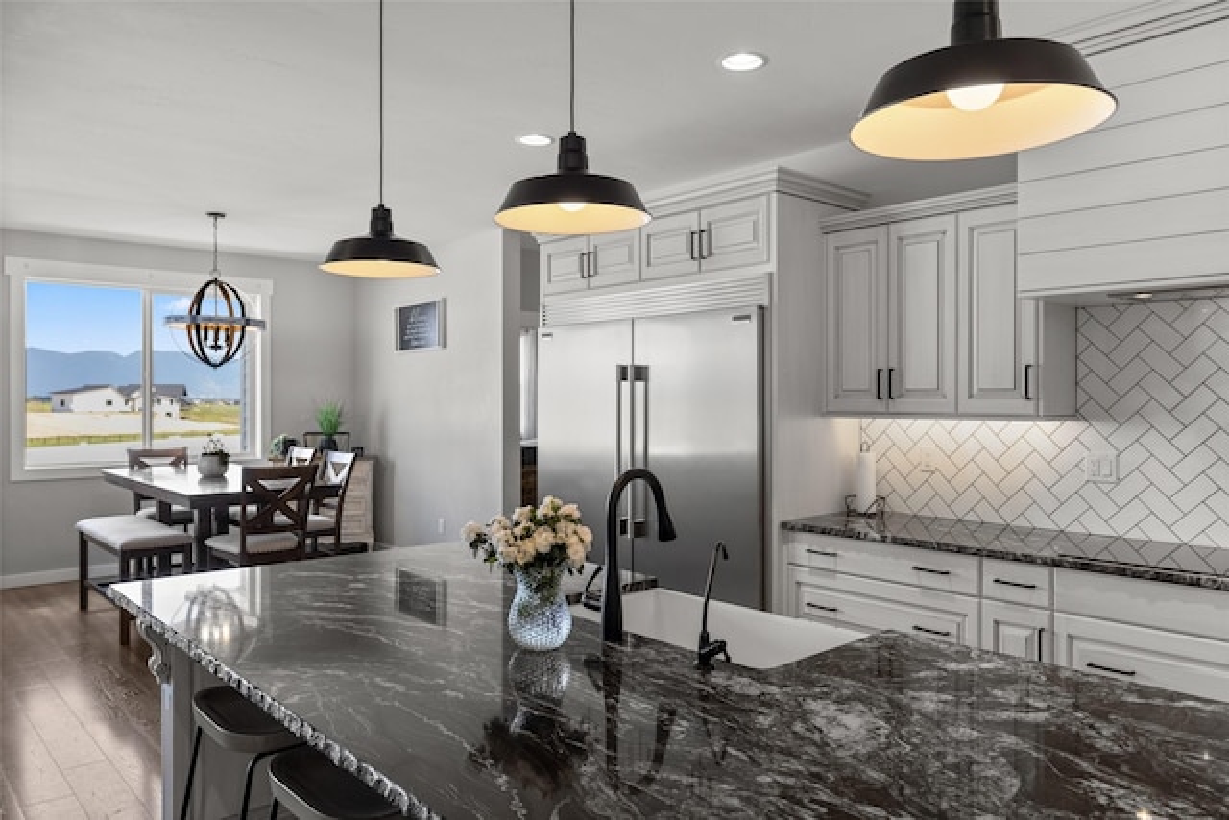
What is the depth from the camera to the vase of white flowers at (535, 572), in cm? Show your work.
Edge pixels: (498, 514), (560, 647)
Physical size parallel to the image plane ≈ 29.8 cm
Size in pixels = sqrt((560 - 498)^2 + (647 - 514)^2) = 147 px
Focal length ≈ 870 px
Distance = focal length * physical size / size in pixels = 870 * 29.8 / 147 = 176.4 cm
